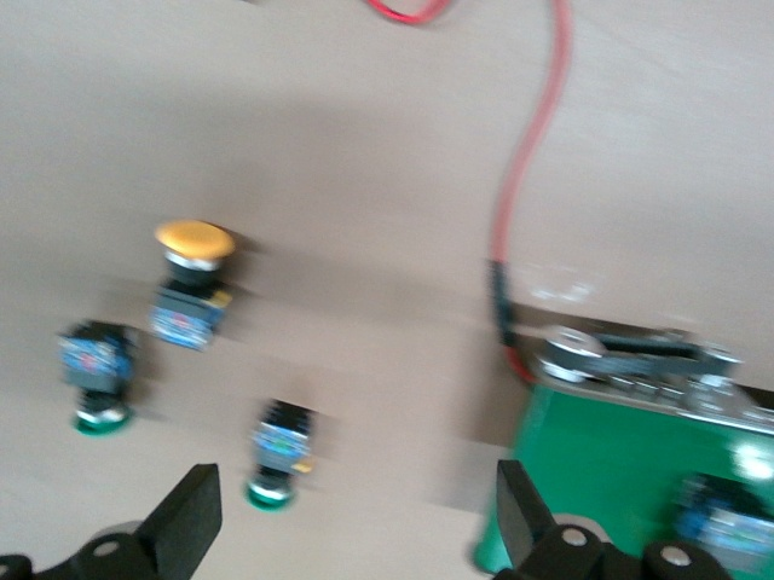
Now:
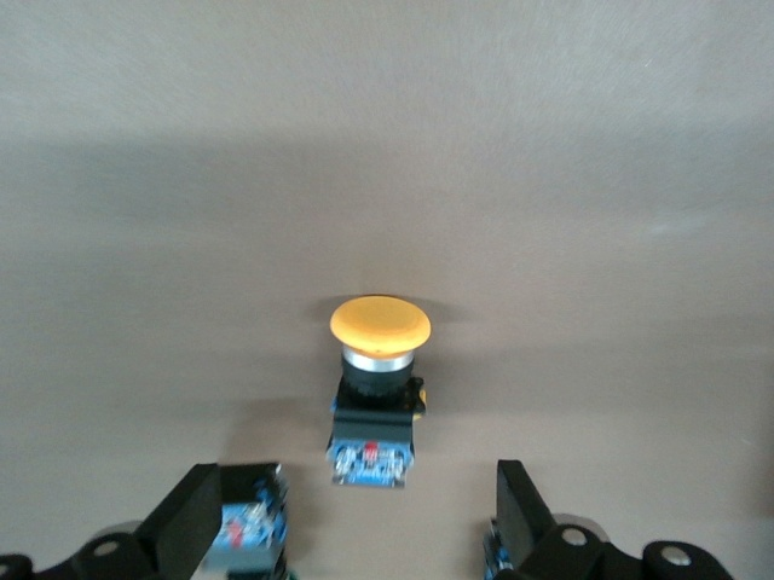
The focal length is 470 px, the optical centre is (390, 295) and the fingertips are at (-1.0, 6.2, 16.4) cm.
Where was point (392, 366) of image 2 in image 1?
[195, 265]
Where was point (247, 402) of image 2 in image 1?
[111, 280]
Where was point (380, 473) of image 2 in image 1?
[188, 338]
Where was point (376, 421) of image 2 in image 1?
[184, 301]
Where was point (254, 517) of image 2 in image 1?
[102, 352]
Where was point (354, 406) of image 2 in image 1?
[170, 288]
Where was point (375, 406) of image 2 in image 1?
[184, 291]
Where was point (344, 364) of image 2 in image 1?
[166, 259]
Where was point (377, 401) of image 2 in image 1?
[187, 288]
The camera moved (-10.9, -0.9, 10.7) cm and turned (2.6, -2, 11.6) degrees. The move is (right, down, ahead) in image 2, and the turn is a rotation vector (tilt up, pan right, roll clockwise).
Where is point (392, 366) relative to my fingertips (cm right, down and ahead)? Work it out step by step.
Same point in image 1: (195, 265)
Lens distortion: small
With the camera's turn undone = (195, 265) rotated by (-2.6, 2, -11.6) degrees = (214, 324)
Disparity in x = 214 − 392 = -178 px
Pixels from centre = 214 − 390 = -176 px
Depth = (focal length × move right − pixels from centre × move ahead) ÷ disparity = (470 × (-10.9) − (-176) × 10.7) ÷ (-178) = (-5123 − (-1883.2)) ÷ (-178) = -3239.8 ÷ (-178) = 18.2 cm
Right of the camera = (x − centre x) × depth ÷ focal length = (392 − 390) × 18.2 ÷ 470 = 0.1 cm
Down from the camera = (y − centre y) × depth ÷ focal length = (366 − 295) × 18.2 ÷ 470 = 2.7 cm
Offset = (right, down, depth) − fingertips = (0.1, 2.7, 18.2) − (-1.0, 6.2, 16.4) = (1.1, -3.5, 1.8) cm
If I closed now, would that point be between the fingertips? no
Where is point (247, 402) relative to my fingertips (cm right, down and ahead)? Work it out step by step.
Same point in image 1: (111, 280)
Lens distortion: small
With the camera's turn undone = (111, 280) rotated by (-2.6, 2, -11.6) degrees = (137, 355)
Disparity in x = 137 − 247 = -110 px
Pixels from centre = 137 − 390 = -253 px
Depth = (focal length × move right − pixels from centre × move ahead) ÷ disparity = (470 × (-10.9) − (-253) × 10.7) ÷ (-110) = (-5123 − (-2707.1)) ÷ (-110) = -2415.9 ÷ (-110) = 22.0 cm
Right of the camera = (x − centre x) × depth ÷ focal length = (247 − 390) × 22.0 ÷ 470 = -6.7 cm
Down from the camera = (y − centre y) × depth ÷ focal length = (402 − 295) × 22.0 ÷ 470 = 5.0 cm
Offset = (right, down, depth) − fingertips = (-6.7, 5.0, 22.0) − (-1.0, 6.2, 16.4) = (-5.7, -1.2, 5.6) cm
If I closed now, would that point be between the fingertips? no
